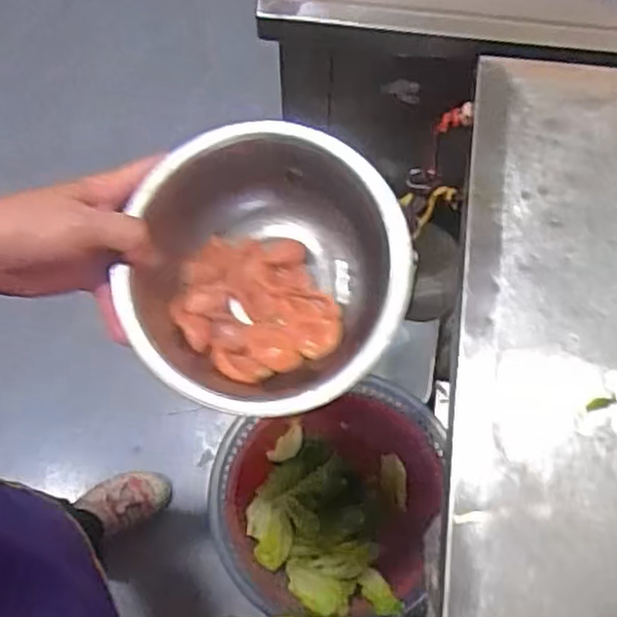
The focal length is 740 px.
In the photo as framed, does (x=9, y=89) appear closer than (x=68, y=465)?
No

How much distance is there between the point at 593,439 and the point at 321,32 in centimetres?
40.0

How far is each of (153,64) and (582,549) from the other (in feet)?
5.147

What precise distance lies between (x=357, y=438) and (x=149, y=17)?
1220 mm

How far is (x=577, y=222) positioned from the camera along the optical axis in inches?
21.77

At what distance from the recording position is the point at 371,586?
95.8 centimetres

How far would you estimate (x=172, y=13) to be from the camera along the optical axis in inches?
69.17

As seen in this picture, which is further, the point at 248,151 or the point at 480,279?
the point at 480,279

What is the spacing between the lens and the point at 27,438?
4.349ft

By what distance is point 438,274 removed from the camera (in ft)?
3.237

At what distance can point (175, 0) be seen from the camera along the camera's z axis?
68.84 inches

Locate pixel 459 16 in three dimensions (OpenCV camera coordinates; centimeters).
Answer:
(12.7, -24.5, 62.9)

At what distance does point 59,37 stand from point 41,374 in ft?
2.820

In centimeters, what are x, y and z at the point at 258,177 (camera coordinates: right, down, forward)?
(-3.2, -8.2, 46.7)

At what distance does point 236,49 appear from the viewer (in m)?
1.697

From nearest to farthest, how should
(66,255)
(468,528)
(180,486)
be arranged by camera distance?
(66,255) < (468,528) < (180,486)

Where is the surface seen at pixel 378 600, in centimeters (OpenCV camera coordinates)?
(8.9, 37.6, 94.6)

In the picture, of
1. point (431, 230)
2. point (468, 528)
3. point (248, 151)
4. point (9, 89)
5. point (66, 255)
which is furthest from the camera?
point (9, 89)

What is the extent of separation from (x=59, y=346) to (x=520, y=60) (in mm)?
975

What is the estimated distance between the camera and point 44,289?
1.415 ft

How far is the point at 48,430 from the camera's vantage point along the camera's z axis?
1.328 metres

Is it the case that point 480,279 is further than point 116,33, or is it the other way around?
point 116,33

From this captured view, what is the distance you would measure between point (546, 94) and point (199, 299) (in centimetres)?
32.0
